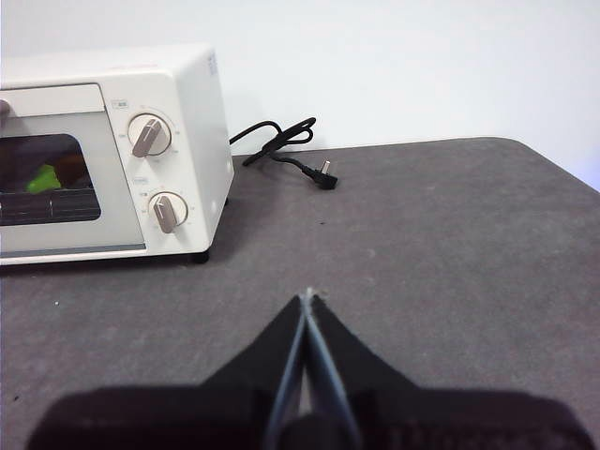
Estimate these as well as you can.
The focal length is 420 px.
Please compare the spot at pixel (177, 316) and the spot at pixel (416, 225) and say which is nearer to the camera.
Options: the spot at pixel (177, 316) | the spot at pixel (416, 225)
the spot at pixel (177, 316)

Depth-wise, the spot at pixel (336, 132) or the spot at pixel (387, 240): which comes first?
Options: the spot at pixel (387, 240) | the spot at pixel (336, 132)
the spot at pixel (387, 240)

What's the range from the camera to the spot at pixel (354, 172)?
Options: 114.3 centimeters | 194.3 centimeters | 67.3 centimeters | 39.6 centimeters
67.3 centimeters

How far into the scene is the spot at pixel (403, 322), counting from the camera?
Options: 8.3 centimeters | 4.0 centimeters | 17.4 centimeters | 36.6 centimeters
36.6 centimeters

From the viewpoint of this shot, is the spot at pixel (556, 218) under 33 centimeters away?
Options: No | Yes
No

